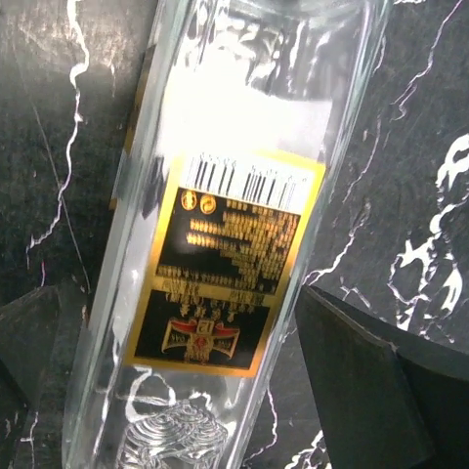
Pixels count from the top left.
[INFO] fingertips → the bottle at pixel (177, 370): 27 millimetres.
